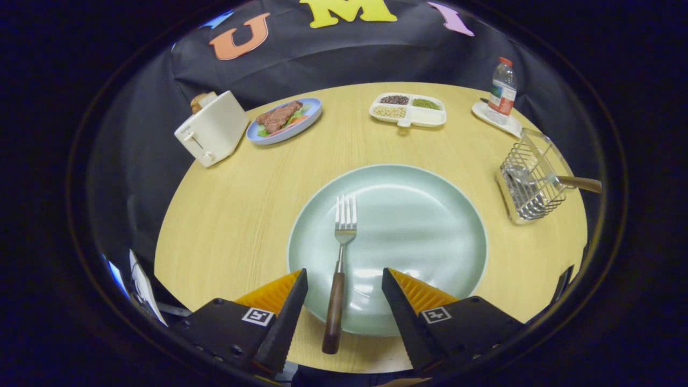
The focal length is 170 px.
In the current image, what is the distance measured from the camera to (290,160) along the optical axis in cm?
27.8

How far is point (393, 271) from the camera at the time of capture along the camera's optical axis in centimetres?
12.7

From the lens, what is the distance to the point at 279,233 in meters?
0.199

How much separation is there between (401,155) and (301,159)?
0.159m

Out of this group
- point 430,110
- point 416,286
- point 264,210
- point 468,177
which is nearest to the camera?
point 416,286

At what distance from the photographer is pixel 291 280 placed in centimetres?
11.4

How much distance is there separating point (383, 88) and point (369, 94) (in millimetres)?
80

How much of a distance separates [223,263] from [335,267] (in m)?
0.179

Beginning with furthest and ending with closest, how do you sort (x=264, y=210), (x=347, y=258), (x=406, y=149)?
1. (x=406, y=149)
2. (x=264, y=210)
3. (x=347, y=258)

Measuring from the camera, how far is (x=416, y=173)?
18.4cm

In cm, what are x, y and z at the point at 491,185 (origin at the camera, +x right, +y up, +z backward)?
(19.5, 1.9, -17.5)

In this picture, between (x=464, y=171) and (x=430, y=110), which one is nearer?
(x=464, y=171)

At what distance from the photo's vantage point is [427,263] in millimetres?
142

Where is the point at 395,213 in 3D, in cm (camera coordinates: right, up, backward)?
(4.9, -2.0, -17.8)

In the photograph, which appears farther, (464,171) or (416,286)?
(464,171)

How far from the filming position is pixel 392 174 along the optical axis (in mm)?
195

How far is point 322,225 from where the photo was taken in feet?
0.593

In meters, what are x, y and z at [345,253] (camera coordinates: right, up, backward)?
(-0.003, -0.064, -0.164)

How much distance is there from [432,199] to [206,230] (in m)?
0.359

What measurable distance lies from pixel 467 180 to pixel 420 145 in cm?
9.8

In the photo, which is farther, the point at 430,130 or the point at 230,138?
the point at 230,138

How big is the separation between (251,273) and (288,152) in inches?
9.38

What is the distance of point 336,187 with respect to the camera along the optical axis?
0.628ft
